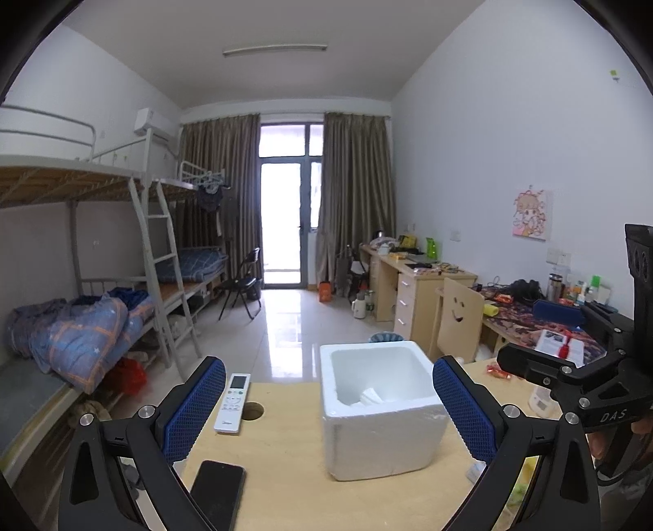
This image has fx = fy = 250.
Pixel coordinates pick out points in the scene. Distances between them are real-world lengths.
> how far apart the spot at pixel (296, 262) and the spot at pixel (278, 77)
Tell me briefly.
Just about 2.80 meters.
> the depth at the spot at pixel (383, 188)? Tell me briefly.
3.45 meters from the camera.
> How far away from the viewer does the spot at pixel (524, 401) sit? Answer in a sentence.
The depth is 0.41 meters.
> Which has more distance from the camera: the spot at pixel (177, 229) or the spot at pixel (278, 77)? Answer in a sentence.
It would be the spot at pixel (177, 229).
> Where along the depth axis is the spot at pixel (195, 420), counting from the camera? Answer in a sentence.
The spot at pixel (195, 420) sits about 0.08 meters away.
